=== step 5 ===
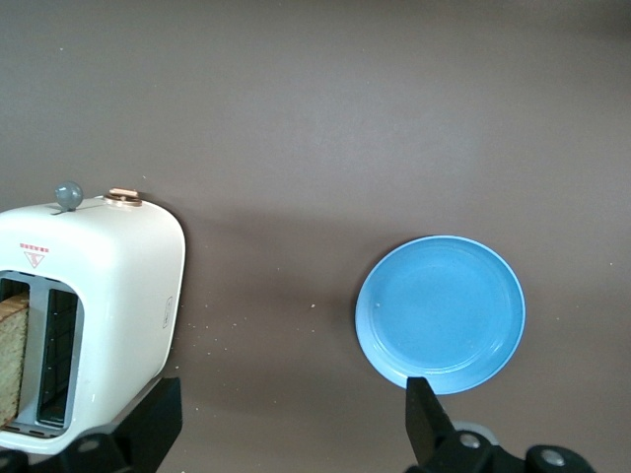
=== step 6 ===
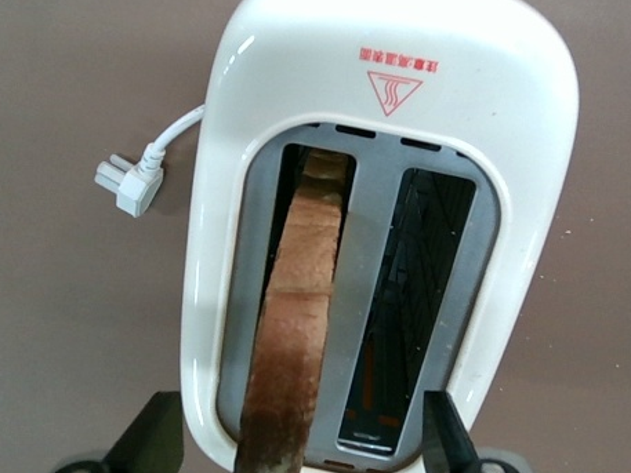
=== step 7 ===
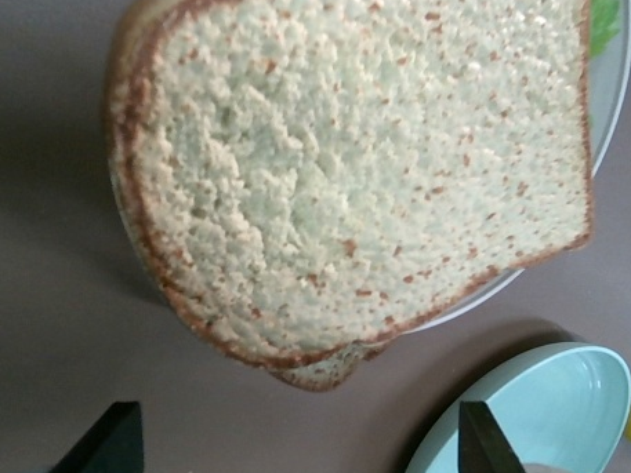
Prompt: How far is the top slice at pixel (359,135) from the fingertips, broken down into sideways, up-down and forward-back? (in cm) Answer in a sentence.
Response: To touch the top slice at pixel (359,135), the robot must shift its gripper 2 cm to the right, 8 cm up and 2 cm back.

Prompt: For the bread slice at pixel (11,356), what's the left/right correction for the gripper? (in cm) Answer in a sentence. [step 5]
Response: Measured left/right from the fingertips, the bread slice at pixel (11,356) sits 25 cm to the left.

